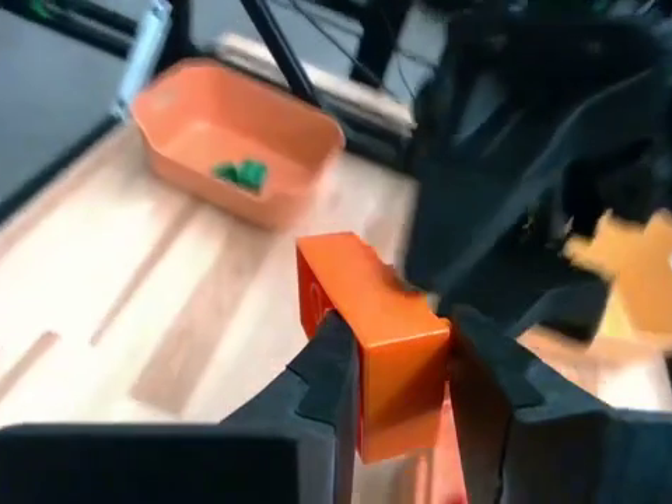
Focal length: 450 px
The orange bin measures 9 inches across.
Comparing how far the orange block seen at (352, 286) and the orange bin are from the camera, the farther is the orange bin.
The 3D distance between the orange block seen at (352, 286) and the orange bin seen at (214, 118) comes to 21 inches.
